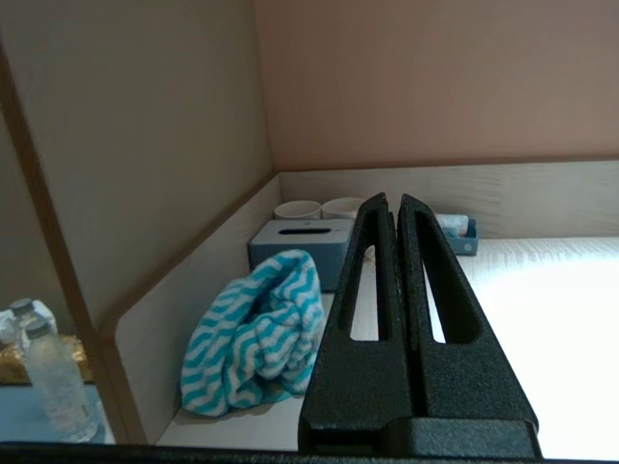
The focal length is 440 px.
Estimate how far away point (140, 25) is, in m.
0.451
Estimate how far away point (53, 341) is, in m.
0.683
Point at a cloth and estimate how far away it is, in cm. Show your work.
Location: (255, 333)
Opposite edges: (234, 409), (281, 251)
Size in pixels = √((281 − 234)² + (409 − 251)²) = 165 px
Actual size ≈ 17.7 cm
Depth = focal length × actual size ÷ size in pixels = 440 × 17.7 ÷ 165 = 47.2 cm
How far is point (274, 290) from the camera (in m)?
0.502
